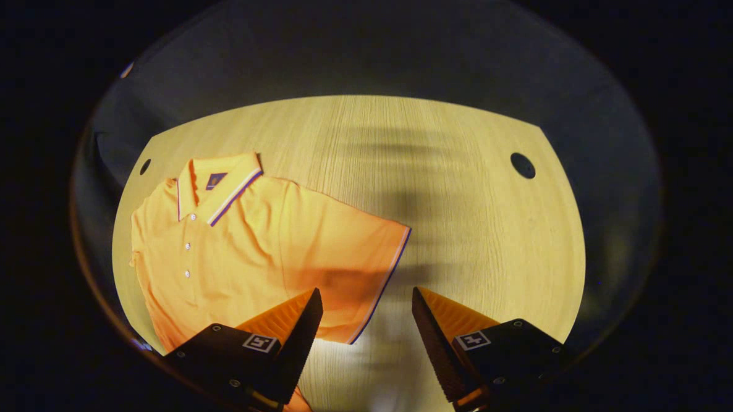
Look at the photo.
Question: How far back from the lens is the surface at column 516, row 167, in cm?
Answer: about 23.8 cm

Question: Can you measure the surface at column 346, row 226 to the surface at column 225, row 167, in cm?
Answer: about 21.5 cm

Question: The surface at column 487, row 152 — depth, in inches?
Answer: about 9.9 in

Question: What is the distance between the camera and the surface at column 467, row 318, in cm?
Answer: about 8.7 cm

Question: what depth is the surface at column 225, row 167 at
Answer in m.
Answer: about 0.241 m

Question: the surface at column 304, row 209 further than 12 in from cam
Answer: no

